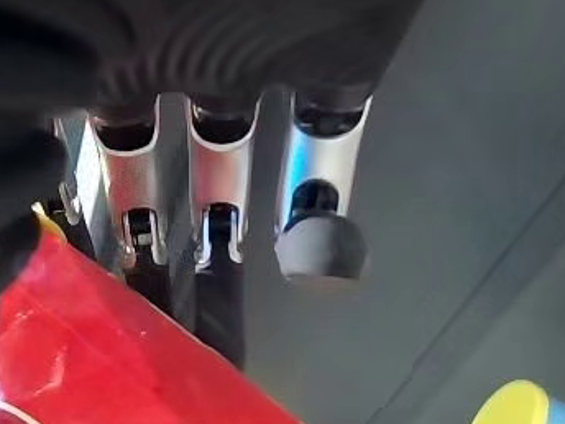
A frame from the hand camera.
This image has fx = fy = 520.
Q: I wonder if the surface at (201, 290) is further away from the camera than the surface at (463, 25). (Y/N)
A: N
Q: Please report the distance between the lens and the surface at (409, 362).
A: I'd estimate 55.8 cm.
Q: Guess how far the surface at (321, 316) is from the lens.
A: Around 56.8 cm.
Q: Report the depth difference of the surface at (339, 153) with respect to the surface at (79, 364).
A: I'd say 3.2 cm.
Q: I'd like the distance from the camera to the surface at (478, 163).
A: It's about 50.0 cm away.
